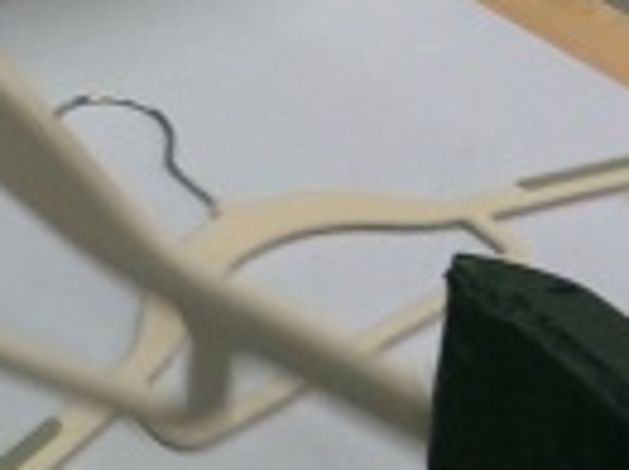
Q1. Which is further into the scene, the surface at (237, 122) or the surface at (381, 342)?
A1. the surface at (237, 122)

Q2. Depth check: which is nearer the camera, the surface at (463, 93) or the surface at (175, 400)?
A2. the surface at (175, 400)

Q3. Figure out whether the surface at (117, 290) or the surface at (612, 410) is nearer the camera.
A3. the surface at (612, 410)

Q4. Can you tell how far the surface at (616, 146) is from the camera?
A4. 0.445 m

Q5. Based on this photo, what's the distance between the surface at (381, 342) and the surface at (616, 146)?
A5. 0.160 m

